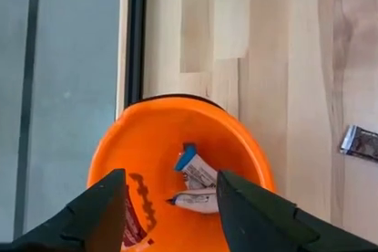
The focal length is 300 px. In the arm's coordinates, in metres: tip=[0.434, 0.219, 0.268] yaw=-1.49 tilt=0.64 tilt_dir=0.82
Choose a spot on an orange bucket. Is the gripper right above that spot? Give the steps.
Orange bucket: pixel (152, 128)
Where the gripper would land: (257, 168)
Error right in the picture ≈ -0.088 m
Error up in the picture ≈ 0.043 m
Picture right, in the arm's axes = (cos(yaw), sin(yaw)) = (cos(-1.49), sin(-1.49)) = (0.081, -0.997)
Picture up, in the arm's axes = (-sin(yaw), cos(yaw)) = (0.997, 0.081)
Move = error right * picture right + error up * picture up = -0.088 * (0.081, -0.997) + 0.043 * (0.997, 0.081) = (0.036, 0.091) m
Goal = tip + move = (0.434, 0.219) + (0.036, 0.091) = (0.470, 0.310) m
Length of the move = sqrt(0.036^2 + 0.091^2) = 0.098 m
Lined up (within 0.02 m)? 0.098 >= 0.02, so no
